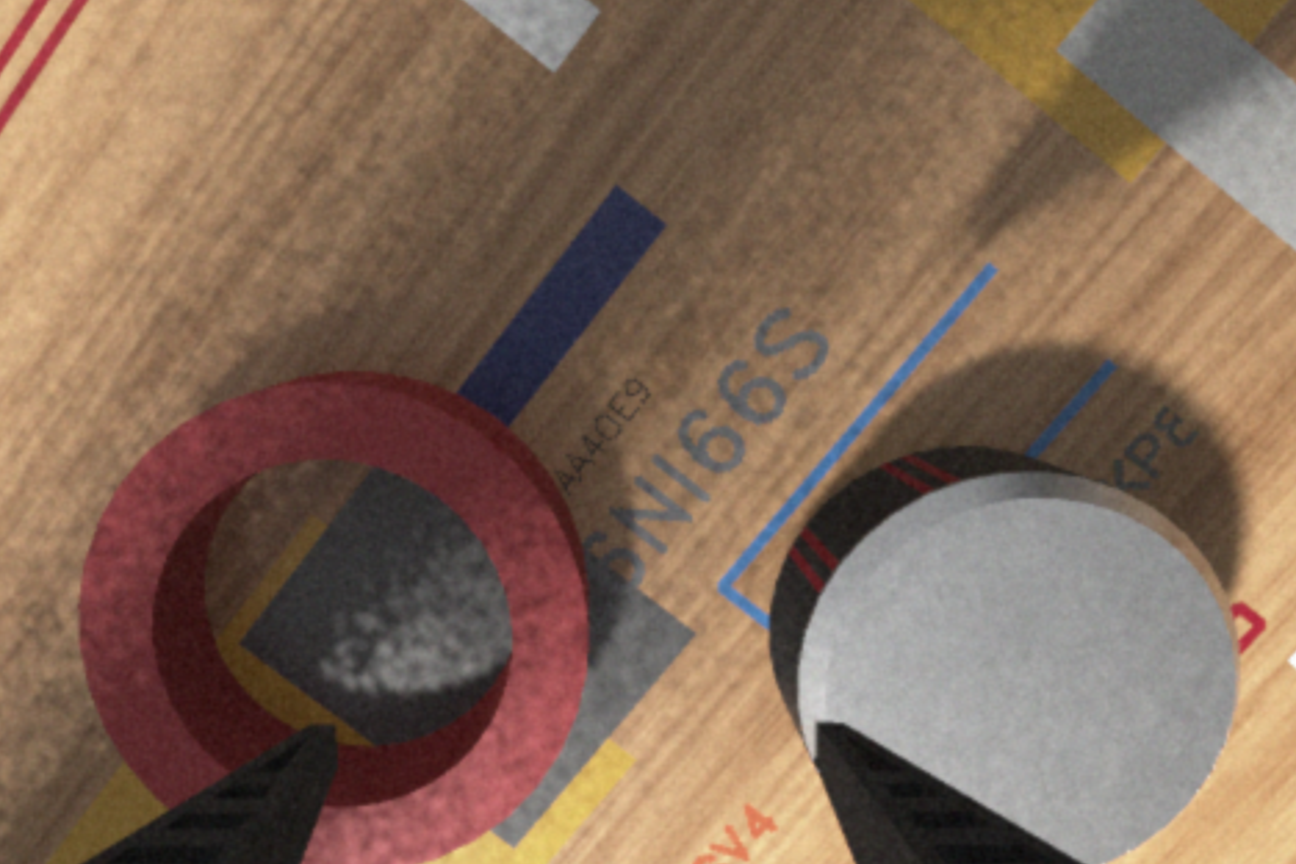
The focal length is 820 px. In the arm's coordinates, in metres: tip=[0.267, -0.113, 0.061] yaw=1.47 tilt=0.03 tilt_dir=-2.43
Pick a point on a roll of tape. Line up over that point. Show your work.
Roll of tape: pixel (220, 724)
Where the gripper would land: (580, 537)
Error right in the image ≈ -0.082 m
Error up in the image ≈ -0.038 m
Image right, in the arm's axes = (cos(yaw), sin(yaw)) = (cos(1.47), sin(1.47)) = (0.101, 0.995)
Image up, in the arm's axes = (-sin(yaw), cos(yaw)) = (-0.995, 0.101)
Move = error right × image right + error up × image up = -0.082 × (0.101, 0.995) + (-0.038) × (-0.995, 0.101) = (0.030, -0.085) m
Target = tip + move = (0.267, -0.113) + (0.030, -0.085) = (0.297, -0.198) m
Distance to move = √(0.030² + (-0.085)²) = 0.090 m
Lined up to begin with (within 0.02 m)? 0.090 ≥ 0.02, so no
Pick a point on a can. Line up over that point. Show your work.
Can: pixel (1012, 641)
Where the gripper would land: (580, 537)
Error right in the image ≈ 0.081 m
Error up in the image ≈ -0.010 m
Image right, in the arm's axes = (cos(yaw), sin(yaw)) = (cos(1.47), sin(1.47)) = (0.101, 0.995)
Image up, in the arm's axes = (-sin(yaw), cos(yaw)) = (-0.995, 0.101)
Move = error right × image right + error up × image up = 0.081 × (0.101, 0.995) + (-0.010) × (-0.995, 0.101) = (0.018, 0.080) m
Target = tip + move = (0.267, -0.113) + (0.018, 0.080) = (0.285, -0.033) m
Distance to move = √(0.018² + 0.080²) = 0.082 m
Lined up to begin with (within 0.02 m)? 0.082 ≥ 0.02, so no
